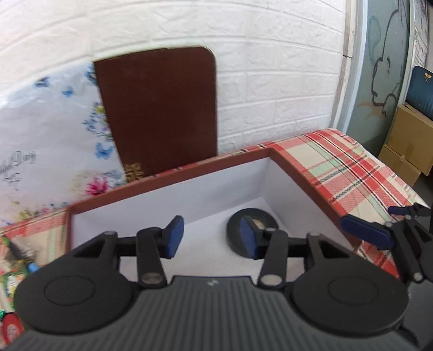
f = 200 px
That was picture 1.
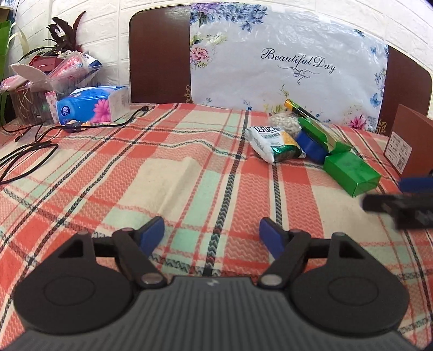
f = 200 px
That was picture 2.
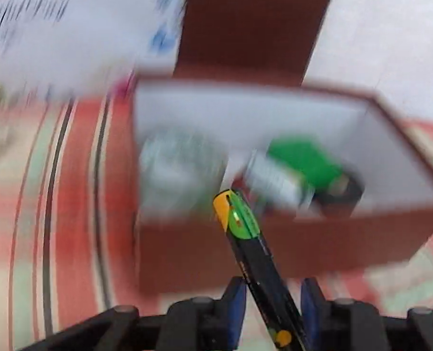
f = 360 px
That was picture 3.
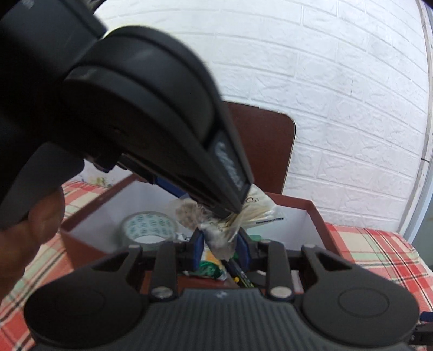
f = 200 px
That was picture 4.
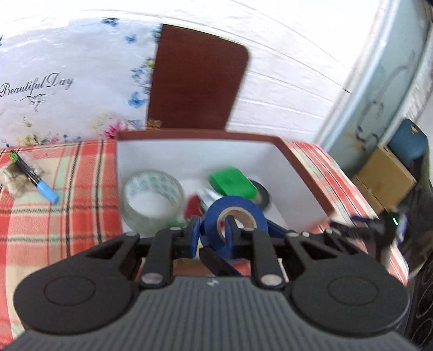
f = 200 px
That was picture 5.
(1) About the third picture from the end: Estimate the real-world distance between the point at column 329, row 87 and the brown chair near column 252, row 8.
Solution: Close to 16.8 cm.
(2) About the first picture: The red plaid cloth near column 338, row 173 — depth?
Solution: Estimated at 38.1 cm.
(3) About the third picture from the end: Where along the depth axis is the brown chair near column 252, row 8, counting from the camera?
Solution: 44.7 cm, roughly.
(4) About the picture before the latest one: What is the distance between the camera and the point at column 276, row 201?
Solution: Looks like 29.3 cm.
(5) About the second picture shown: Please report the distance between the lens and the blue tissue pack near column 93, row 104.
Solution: Looks like 30.6 cm.
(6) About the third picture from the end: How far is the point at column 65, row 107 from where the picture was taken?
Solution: Its depth is about 43.1 cm.
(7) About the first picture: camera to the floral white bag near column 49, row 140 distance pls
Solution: Estimated at 25.9 cm.
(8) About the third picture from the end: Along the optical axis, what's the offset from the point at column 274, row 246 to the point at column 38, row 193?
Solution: The point at column 38, row 193 is farther by 7.6 cm.
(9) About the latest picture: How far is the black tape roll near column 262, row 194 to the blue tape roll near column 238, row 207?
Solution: roughly 21.7 cm
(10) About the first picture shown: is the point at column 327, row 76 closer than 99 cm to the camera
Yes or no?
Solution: yes
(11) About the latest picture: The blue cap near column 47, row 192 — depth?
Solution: Its depth is about 22.5 cm.
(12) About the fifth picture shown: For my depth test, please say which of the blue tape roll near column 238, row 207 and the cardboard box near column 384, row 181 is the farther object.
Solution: The cardboard box is the farther one.
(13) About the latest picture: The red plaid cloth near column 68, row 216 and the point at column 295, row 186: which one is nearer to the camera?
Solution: Pretty sure it's the red plaid cloth near column 68, row 216.
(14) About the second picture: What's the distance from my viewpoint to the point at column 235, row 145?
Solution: I'd estimate 26.7 cm.
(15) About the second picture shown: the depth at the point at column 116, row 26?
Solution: 38.2 cm, roughly.
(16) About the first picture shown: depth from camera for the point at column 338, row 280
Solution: Roughly 5.2 cm.
